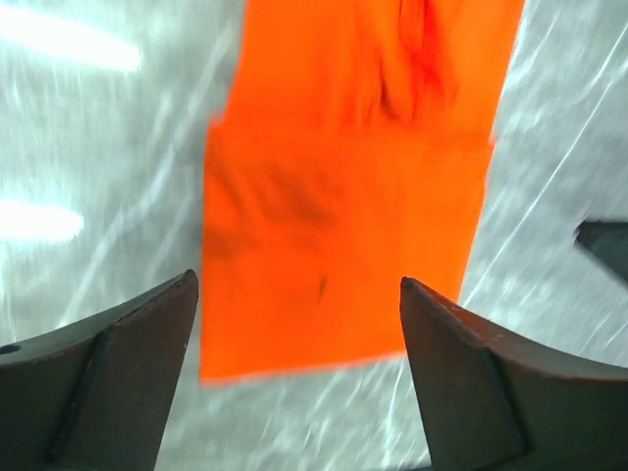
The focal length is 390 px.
Find the distance between the spot at (x=386, y=57) and the camera.

The spot at (x=386, y=57) sits about 9.2 inches away.

Find the distance between the spot at (x=207, y=126) and the camera.

The spot at (x=207, y=126) sits about 8.6 inches away.

Find the distance between the spot at (x=390, y=189) and the camera.

The spot at (x=390, y=189) sits about 10.5 inches away.

